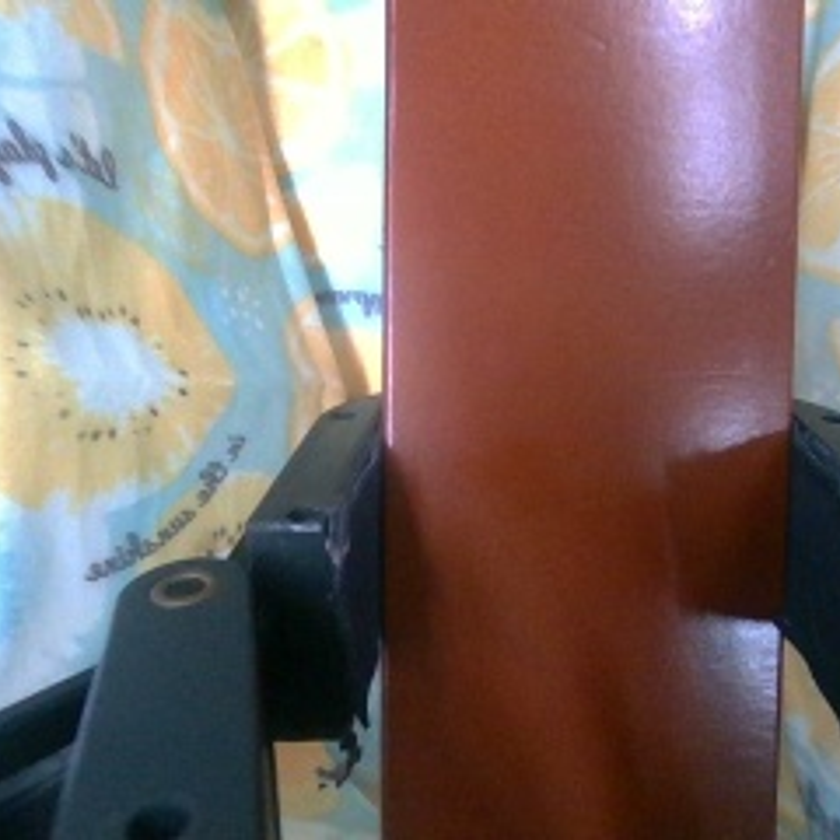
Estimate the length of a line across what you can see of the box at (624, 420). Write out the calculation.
Physical span ≈ 4.1 cm
Endpoints: (385, 417), (784, 422)
Span in the image = √((784 − 385)² + (422 − 417)²) = 399 px
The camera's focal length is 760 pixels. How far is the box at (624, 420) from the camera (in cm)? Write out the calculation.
Depth = focal length × physical span / span in the image = 760 × 4.1 / 399 = 7.8 cm
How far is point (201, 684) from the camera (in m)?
0.051
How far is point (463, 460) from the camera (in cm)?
7.7
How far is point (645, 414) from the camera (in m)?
0.077
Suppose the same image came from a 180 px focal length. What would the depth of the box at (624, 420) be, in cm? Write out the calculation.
Depth = focal length × physical span / span in the image = 180 × 4.1 / 399 = 1.8 cm
